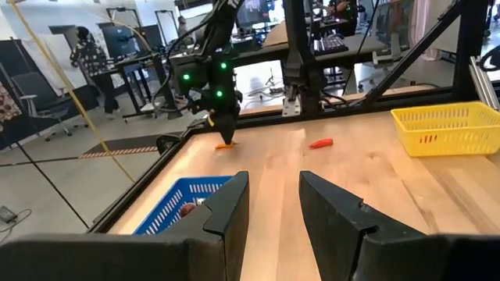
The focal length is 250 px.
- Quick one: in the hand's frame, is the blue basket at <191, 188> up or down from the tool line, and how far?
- 0.164 m down
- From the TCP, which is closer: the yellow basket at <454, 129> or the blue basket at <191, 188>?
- the blue basket
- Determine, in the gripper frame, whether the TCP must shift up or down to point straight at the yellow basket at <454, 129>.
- down
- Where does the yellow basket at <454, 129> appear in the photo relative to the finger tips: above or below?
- above
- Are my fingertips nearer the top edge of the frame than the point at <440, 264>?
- yes
